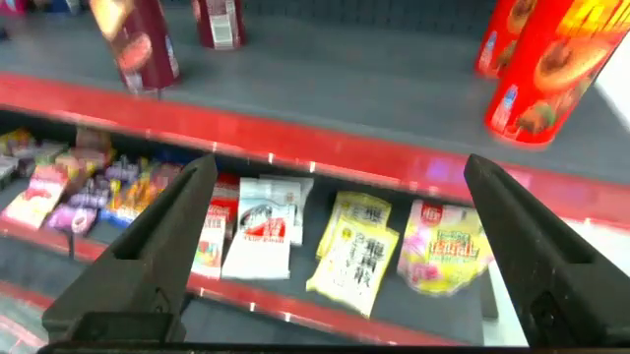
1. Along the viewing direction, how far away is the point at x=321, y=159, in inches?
13.0 inches
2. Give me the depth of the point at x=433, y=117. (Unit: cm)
33.8 centimetres
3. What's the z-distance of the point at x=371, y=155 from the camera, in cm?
31.6 centimetres
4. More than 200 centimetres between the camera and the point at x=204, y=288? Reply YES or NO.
NO
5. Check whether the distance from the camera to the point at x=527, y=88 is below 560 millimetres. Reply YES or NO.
YES
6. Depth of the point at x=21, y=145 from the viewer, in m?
0.936 metres
